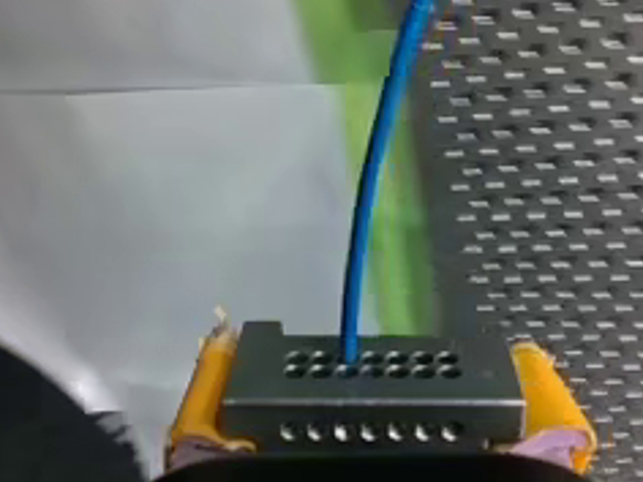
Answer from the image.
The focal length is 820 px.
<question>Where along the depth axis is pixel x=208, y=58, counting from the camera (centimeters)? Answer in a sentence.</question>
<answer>Pixel x=208, y=58 sits 48.7 centimeters from the camera.</answer>
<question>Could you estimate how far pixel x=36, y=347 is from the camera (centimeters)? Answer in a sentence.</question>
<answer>From the viewpoint of this photo, pixel x=36, y=347 is 70.7 centimeters away.</answer>
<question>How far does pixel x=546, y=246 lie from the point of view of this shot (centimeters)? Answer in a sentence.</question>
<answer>The z-distance from the camera to pixel x=546, y=246 is 46.0 centimeters.</answer>
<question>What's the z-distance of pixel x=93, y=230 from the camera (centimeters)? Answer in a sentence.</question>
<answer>In this image, the depth of pixel x=93, y=230 is roughly 60.4 centimeters.</answer>
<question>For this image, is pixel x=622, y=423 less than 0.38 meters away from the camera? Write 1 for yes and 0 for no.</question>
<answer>0</answer>
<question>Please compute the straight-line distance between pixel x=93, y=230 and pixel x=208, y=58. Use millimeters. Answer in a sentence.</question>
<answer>The distance from pixel x=93, y=230 to pixel x=208, y=58 is 182 millimeters.</answer>
